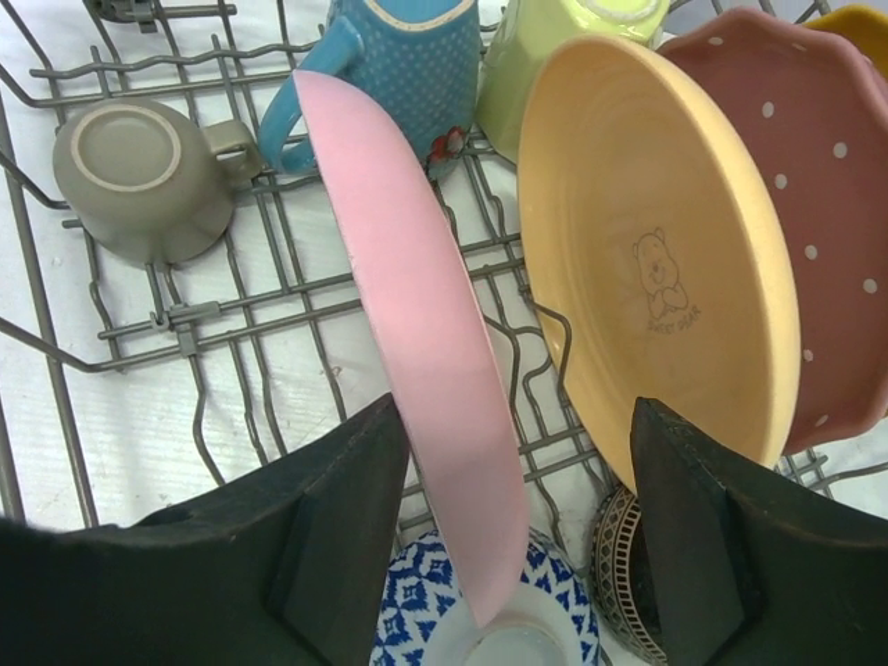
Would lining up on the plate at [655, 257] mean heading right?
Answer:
yes
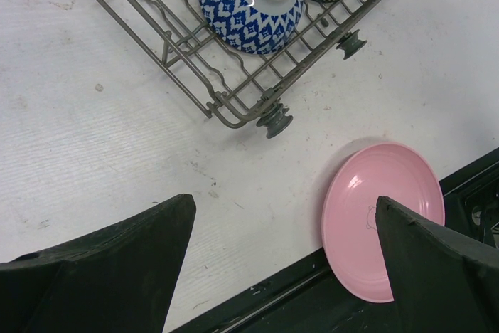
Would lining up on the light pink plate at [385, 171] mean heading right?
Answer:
yes
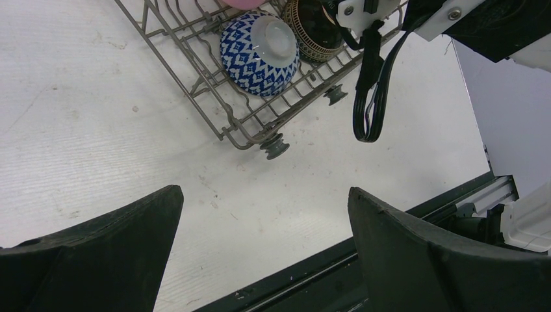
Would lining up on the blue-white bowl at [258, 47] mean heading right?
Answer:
no
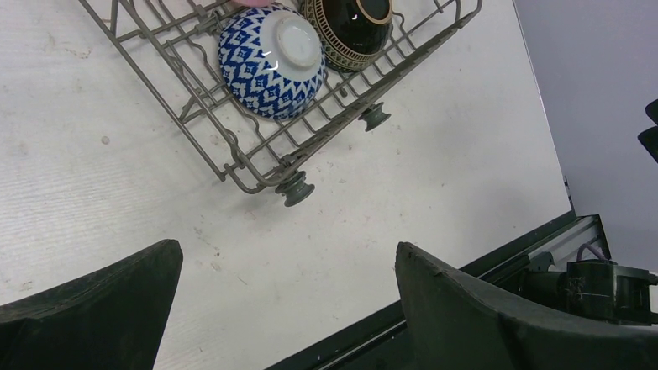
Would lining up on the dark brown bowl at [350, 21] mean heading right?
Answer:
yes
